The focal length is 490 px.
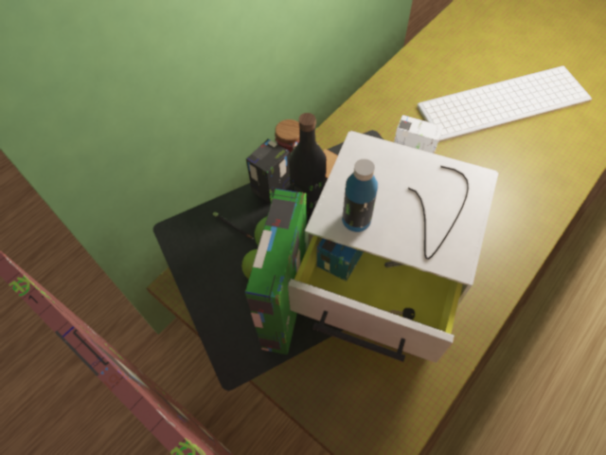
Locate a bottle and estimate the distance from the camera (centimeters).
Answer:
(308,165), 92.9 centimeters

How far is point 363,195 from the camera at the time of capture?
0.72m

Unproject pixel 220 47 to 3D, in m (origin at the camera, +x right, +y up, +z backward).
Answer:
(-0.212, 0.459, -1.246)

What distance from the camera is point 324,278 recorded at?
895 mm

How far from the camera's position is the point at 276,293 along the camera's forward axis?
2.338 feet

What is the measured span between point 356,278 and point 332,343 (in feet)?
0.52

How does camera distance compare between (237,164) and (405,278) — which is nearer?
(405,278)

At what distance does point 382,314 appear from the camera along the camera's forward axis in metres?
0.74

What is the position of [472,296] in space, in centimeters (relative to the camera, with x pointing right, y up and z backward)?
(35.2, -14.2, -100.8)

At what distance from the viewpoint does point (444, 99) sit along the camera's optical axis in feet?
4.17

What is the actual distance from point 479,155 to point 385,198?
0.47 m

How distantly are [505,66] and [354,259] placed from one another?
845 mm

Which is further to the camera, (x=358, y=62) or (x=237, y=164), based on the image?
(x=358, y=62)

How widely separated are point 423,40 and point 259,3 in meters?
0.49

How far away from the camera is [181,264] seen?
1056mm

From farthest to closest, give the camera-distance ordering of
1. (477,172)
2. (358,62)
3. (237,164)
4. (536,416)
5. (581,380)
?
(358,62)
(237,164)
(477,172)
(536,416)
(581,380)

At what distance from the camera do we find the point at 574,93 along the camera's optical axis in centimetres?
127.3

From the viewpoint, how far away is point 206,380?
177.8 cm
